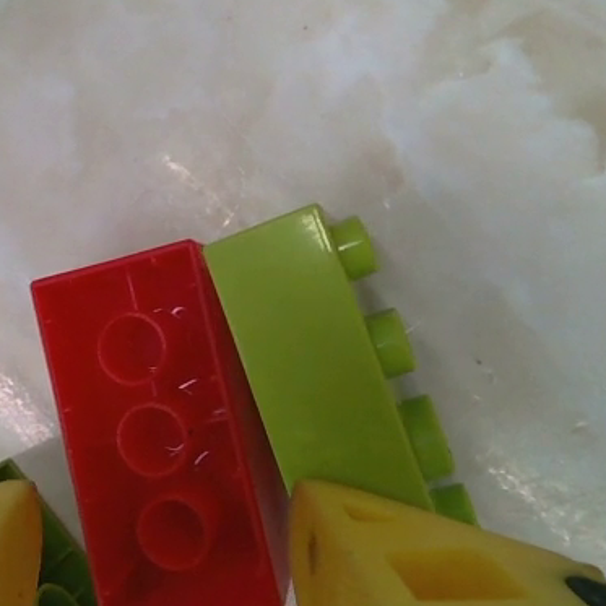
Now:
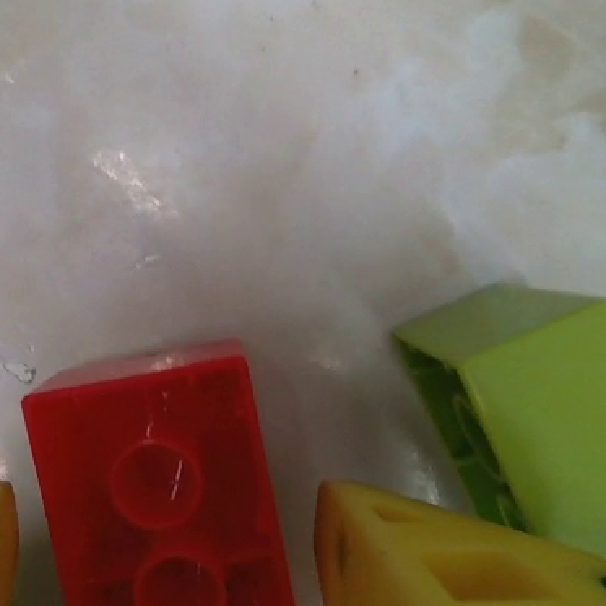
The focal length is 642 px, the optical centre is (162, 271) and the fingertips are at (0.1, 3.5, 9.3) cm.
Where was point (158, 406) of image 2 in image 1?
[131, 285]
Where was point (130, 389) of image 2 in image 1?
[111, 271]
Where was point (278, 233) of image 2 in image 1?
[247, 164]
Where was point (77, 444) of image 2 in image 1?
[72, 319]
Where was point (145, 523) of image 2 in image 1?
[127, 382]
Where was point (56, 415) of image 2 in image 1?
[56, 296]
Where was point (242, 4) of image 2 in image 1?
out of view
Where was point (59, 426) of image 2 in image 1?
[60, 306]
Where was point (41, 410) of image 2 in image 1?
[45, 292]
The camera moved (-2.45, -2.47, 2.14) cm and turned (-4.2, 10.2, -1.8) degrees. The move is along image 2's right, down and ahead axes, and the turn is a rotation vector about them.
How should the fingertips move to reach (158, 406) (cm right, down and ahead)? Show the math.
Match in image 1: (131, 285)
Lens distortion: small
With the camera's turn undone = (131, 285) rotated by (4.2, -10.2, 1.8) degrees = (14, 235)
Disparity in y = 235 − 406 = -171 px
Pixels from centre = 235 − 271 = -36 px
Depth = (focal length × move down − pixels from centre × move ahead) / disparity = (642 × (-2.47) − (-36) × 2.14) / (-171) = (-1585.74 − (-77.04)) / (-171) = -1508.7 / (-171) = 8.8 cm
Right of the camera = (x − centre x) × depth / focal length = (158 − 162) × 8.8 / 642 = -0.1 cm
Down from the camera = (y − centre y) × depth / focal length = (406 − 271) × 8.8 / 642 = 1.9 cm
From the fingertips = (right, down, depth) − fingertips = (-0.1, 1.9, 8.8) − (0.1, 3.5, 9.3) = (-0.2, -1.6, -0.5) cm
Between the fingers? maybe
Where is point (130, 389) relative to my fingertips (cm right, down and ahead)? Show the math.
Match in image 1: (111, 271)
Lens distortion: small
With the camera's turn undone = (111, 271) rotated by (4.2, -10.2, 1.8) degrees = (-6, 220)
Disparity in y = 220 − 389 = -169 px
Pixels from centre = 220 − 271 = -51 px
Depth = (focal length × move down − pixels from centre × move ahead) / disparity = (642 × (-2.47) − (-51) × 2.14) / (-169) = (-1585.74 − (-109.14)) / (-169) = -1476.6 / (-169) = 8.7 cm
Right of the camera = (x − centre x) × depth / focal length = (130 − 162) × 8.7 / 642 = -0.4 cm
Down from the camera = (y − centre y) × depth / focal length = (389 − 271) × 8.7 / 642 = 1.6 cm
From the fingertips = (right, down, depth) − fingertips = (-0.4, 1.6, 8.7) − (0.1, 3.5, 9.3) = (-0.5, -1.9, -0.6) cm
Between the fingers? no
